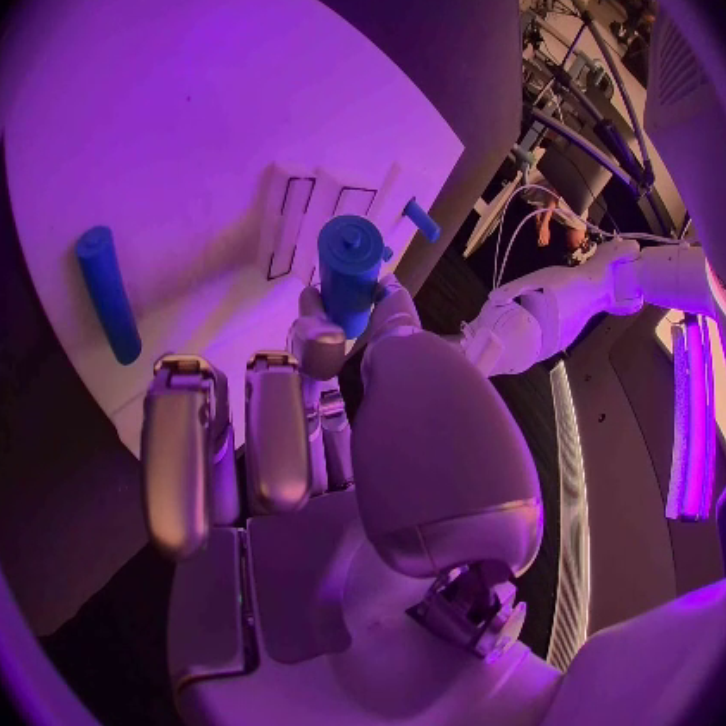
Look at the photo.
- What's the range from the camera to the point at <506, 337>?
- 29.1 cm.
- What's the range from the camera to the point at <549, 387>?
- 232.5 cm.
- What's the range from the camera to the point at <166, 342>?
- 10.4 cm.
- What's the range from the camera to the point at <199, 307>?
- 11.2 cm.
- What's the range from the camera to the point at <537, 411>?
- 187.9 cm.
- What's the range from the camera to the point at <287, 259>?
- 13.3 cm.
